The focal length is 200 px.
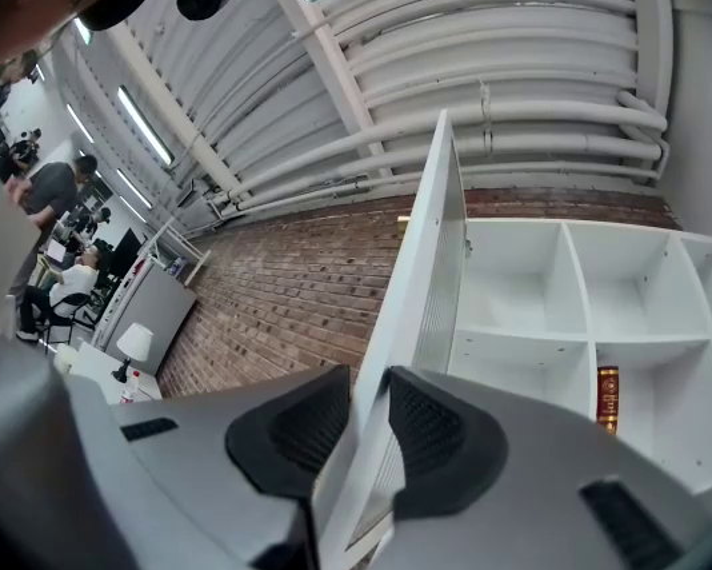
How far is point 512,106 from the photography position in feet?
1.71

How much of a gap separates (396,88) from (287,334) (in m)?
1.59

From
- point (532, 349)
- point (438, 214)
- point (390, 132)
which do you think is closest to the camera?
point (438, 214)

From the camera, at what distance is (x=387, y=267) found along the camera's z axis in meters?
0.94

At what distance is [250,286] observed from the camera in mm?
1421

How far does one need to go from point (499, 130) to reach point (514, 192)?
0.34 metres

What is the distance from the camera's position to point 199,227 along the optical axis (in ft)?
11.22

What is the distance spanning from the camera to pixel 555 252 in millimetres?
409

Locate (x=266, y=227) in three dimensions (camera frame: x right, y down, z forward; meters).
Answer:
(-0.941, -0.584, 1.959)

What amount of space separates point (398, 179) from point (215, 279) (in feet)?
6.32

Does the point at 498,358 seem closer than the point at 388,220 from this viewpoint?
Yes

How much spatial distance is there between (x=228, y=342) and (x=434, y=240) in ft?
4.60

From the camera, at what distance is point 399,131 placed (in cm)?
85.3

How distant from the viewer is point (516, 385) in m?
0.41

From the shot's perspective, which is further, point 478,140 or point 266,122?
point 266,122

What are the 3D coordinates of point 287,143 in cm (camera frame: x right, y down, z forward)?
(-66.5, -131.4, 159.9)

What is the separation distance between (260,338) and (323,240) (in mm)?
715

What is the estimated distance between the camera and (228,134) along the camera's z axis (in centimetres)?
168.6

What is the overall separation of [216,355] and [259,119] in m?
2.00

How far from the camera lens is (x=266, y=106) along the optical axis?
51.47 inches

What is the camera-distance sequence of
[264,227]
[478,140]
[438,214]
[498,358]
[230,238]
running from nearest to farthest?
[438,214], [498,358], [478,140], [264,227], [230,238]

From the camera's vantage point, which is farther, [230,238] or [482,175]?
[230,238]

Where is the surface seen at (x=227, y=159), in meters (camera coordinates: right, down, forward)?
(-1.639, -1.533, 2.032)
